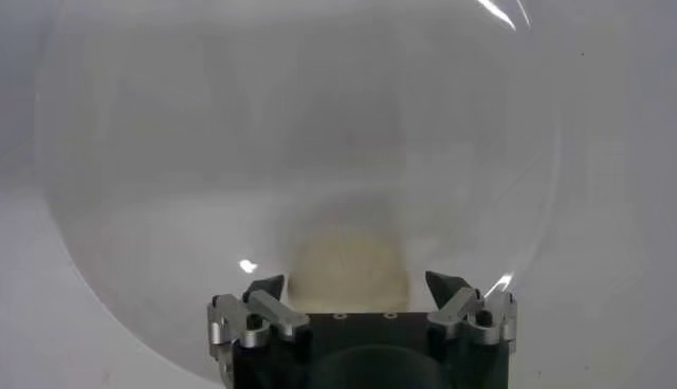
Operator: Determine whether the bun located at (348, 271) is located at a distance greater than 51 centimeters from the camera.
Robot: no
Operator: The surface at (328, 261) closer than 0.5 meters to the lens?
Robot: yes
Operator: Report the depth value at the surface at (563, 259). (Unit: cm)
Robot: 27 centimeters
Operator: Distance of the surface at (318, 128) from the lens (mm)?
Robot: 226 millimeters
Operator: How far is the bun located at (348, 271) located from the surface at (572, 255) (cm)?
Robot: 18 centimeters
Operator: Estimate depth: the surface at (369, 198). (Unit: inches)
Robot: 9 inches
